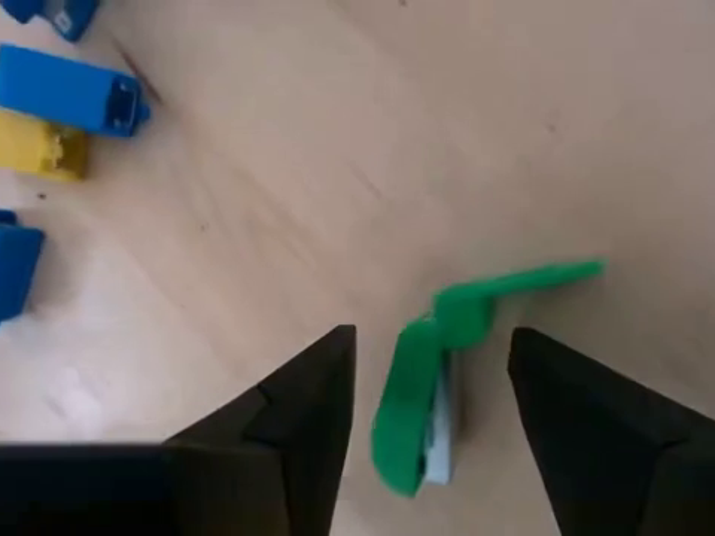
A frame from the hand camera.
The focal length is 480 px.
(1) Is the green staple remover near (446, 371) less than 5 cm out from the lens?
a: Yes
b: No
Solution: b: No
(2) For point (611, 94) and point (289, 195), whose distance to the camera is larger?
a: point (289, 195)
b: point (611, 94)
Solution: a: point (289, 195)
(3) Please tell me the depth of point (505, 404) as seen from the camera.
a: 3.8 cm
b: 10.7 cm
c: 6.4 cm
Solution: b: 10.7 cm
